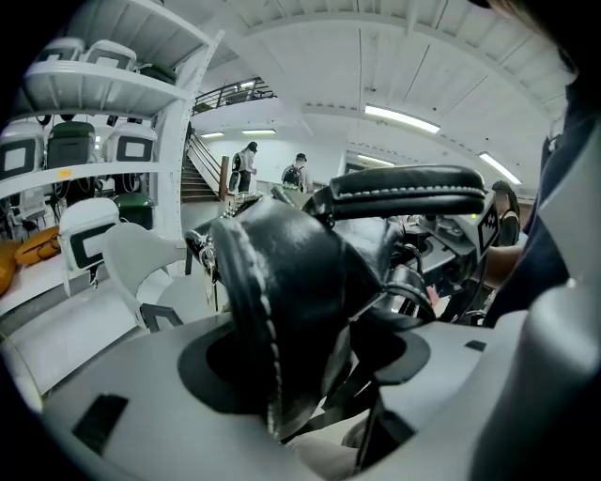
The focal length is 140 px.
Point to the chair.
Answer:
[141, 278]

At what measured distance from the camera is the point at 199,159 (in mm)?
3860

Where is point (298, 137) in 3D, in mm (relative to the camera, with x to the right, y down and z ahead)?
(-119, -3402, 4101)

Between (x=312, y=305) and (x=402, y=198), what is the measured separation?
7.8 centimetres

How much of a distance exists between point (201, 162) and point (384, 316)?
19.095ft

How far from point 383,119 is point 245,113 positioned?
4.150m

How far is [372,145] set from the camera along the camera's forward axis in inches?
152.68

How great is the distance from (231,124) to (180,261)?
5.799 meters

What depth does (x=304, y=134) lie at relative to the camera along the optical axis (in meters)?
4.055

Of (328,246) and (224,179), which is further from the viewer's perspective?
(224,179)

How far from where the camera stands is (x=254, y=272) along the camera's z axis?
64 mm

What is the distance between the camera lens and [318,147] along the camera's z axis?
4.137 meters

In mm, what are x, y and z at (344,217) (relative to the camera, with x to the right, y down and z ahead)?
(26, -14, 83)

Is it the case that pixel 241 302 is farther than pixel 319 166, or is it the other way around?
pixel 319 166

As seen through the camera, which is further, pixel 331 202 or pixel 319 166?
pixel 319 166

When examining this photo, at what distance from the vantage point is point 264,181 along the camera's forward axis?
14.784ft

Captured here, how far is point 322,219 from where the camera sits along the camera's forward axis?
89 mm

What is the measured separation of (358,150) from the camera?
13.665ft
